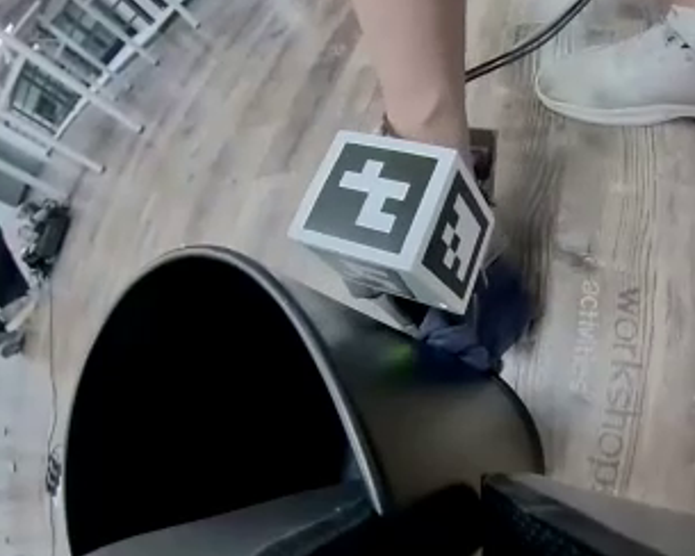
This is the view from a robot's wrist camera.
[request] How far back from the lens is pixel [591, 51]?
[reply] Approximately 11.4in.
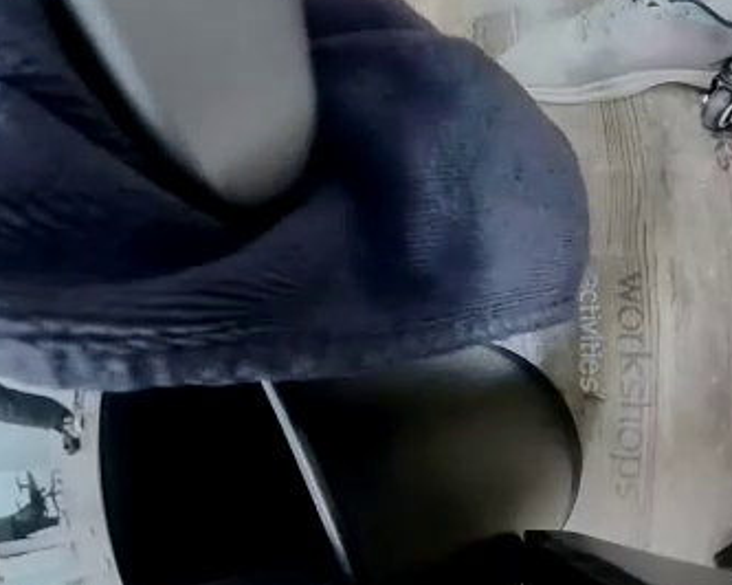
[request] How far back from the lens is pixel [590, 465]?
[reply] Approximately 7.8in.
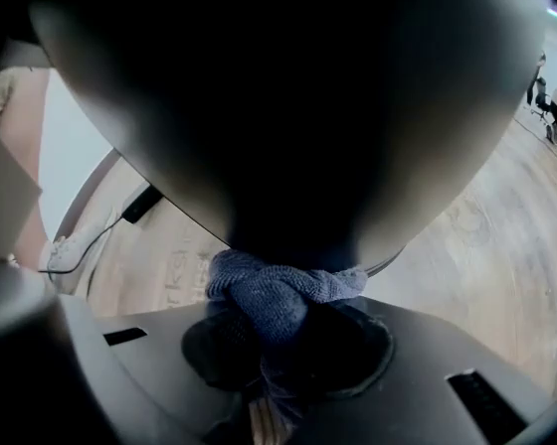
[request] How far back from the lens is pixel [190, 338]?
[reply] Approximately 1.9in.
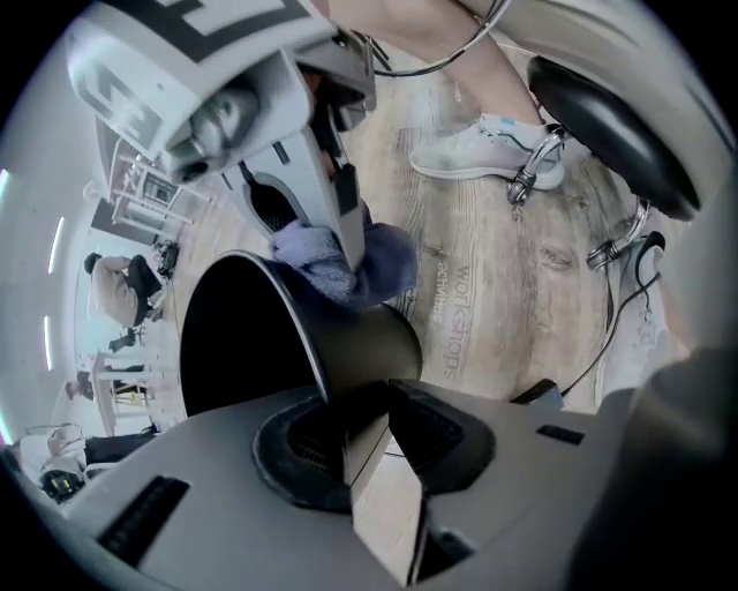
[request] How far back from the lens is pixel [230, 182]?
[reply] Approximately 3.4in.
